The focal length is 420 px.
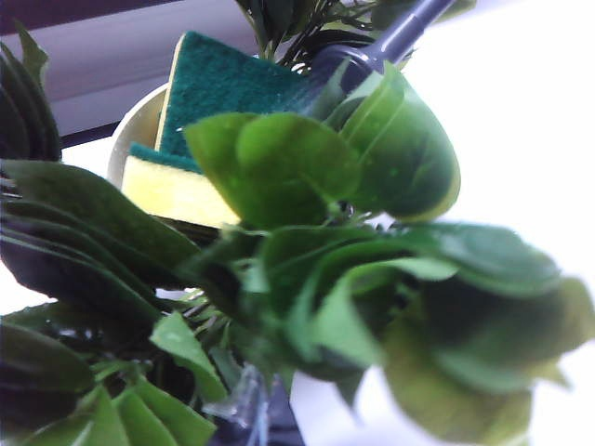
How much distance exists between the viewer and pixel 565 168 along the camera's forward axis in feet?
1.406

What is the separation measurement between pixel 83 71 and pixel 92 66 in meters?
0.011

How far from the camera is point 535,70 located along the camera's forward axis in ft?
1.606

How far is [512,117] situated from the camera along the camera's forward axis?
455mm

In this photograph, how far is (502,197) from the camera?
0.408 metres

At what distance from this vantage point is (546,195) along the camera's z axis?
1.354 ft

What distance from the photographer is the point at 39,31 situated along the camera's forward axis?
457mm

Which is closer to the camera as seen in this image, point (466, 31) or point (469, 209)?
point (469, 209)

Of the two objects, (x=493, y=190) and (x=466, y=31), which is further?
(x=466, y=31)

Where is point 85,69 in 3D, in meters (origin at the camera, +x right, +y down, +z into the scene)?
(-0.233, -0.164, 0.448)

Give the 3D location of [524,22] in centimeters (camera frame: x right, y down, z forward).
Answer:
(27.2, -25.0, 52.6)

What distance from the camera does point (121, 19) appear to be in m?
0.466

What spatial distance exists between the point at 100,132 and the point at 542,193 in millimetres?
438

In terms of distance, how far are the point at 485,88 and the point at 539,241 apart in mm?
186

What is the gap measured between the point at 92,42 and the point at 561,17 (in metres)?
0.564

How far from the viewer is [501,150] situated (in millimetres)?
434
